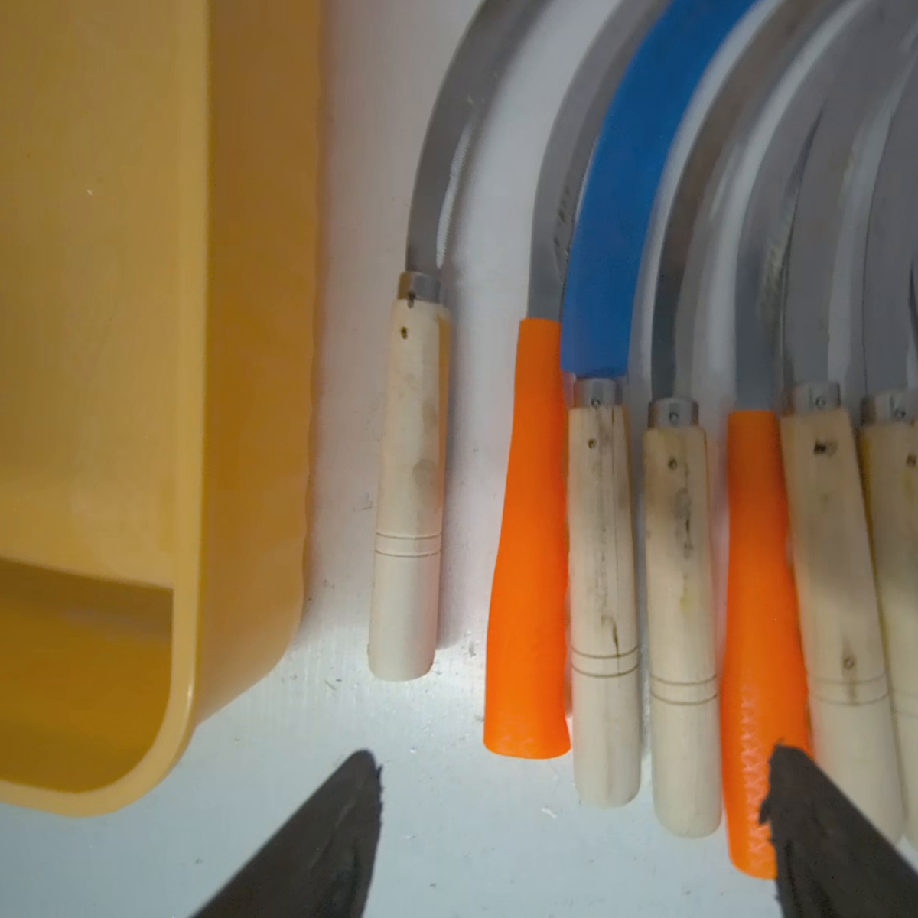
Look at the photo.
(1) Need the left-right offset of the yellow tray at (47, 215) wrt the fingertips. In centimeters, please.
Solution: left by 19.7
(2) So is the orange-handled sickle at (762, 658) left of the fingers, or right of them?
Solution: right
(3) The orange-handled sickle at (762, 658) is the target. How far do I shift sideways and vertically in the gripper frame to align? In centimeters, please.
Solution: right by 6.9; down by 3.2
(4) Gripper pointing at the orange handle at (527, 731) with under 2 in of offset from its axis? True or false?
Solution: false
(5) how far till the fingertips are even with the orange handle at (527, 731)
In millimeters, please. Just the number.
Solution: 57
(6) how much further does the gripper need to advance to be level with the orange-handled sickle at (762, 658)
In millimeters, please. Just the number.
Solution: 58
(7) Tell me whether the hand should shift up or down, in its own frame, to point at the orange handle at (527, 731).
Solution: down
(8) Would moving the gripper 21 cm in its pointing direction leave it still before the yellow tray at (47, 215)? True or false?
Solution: false
